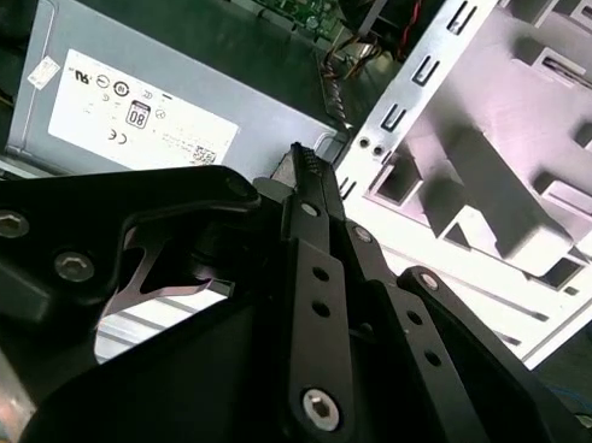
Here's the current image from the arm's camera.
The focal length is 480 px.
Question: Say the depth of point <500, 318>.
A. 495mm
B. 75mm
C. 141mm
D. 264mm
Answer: A.

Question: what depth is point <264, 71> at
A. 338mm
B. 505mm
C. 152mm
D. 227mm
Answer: D.

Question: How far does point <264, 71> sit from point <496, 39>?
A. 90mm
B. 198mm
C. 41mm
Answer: B.

